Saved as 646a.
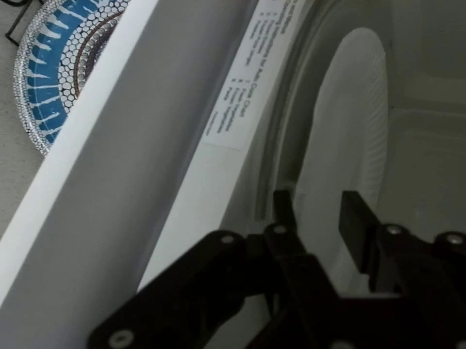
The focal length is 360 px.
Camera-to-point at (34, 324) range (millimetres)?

roughly 141 millimeters

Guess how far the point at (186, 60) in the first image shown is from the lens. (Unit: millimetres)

roughly 182 millimeters

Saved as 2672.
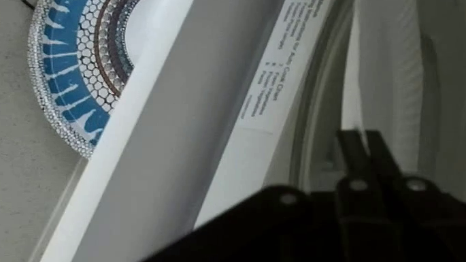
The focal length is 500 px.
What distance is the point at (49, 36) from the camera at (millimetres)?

roughly 711 millimeters

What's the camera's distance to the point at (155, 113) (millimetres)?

roughly 238 millimeters

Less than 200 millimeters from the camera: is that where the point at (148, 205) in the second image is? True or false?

false

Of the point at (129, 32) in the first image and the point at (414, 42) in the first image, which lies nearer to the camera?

the point at (129, 32) in the first image

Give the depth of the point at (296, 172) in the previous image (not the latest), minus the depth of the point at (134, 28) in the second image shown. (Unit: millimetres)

-521 millimeters

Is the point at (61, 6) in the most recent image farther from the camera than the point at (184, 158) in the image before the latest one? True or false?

true

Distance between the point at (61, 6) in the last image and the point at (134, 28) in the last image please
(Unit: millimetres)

roughly 113 millimeters

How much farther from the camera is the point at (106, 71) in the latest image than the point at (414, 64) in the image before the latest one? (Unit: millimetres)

312 millimeters

